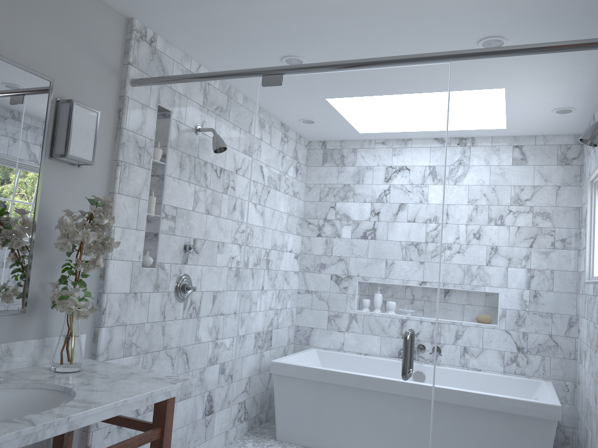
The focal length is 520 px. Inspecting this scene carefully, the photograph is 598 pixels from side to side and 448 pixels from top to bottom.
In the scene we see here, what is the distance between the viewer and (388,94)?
6.47 meters

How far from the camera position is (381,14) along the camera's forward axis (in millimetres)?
2374

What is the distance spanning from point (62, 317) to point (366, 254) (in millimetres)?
4491

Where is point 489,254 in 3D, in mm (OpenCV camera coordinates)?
(2241, 353, 6087)

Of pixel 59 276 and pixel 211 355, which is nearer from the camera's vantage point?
pixel 59 276

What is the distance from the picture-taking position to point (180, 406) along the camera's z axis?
479cm

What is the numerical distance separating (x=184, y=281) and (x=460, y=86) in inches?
156

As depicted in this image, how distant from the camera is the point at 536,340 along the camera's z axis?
5.57 metres

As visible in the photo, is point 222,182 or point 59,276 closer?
point 59,276

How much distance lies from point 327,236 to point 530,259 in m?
2.41

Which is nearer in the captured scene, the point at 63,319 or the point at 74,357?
the point at 74,357

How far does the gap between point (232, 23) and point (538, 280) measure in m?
4.78

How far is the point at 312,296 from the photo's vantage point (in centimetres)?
630

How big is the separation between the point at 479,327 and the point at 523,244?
1.19 metres

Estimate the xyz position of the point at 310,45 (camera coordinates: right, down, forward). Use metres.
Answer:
(0.06, -0.95, 2.76)

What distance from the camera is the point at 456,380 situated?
5412mm

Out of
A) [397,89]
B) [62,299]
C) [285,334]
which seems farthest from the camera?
[397,89]

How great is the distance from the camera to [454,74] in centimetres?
618

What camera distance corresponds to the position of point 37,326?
2.18m

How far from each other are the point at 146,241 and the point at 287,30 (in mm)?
3598

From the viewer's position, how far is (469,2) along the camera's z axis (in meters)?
2.21

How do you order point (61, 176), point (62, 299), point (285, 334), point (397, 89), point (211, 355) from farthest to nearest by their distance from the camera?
1. point (397, 89)
2. point (285, 334)
3. point (211, 355)
4. point (61, 176)
5. point (62, 299)

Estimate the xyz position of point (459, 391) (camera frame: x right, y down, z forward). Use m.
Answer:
(1.47, 1.52, 4.72)
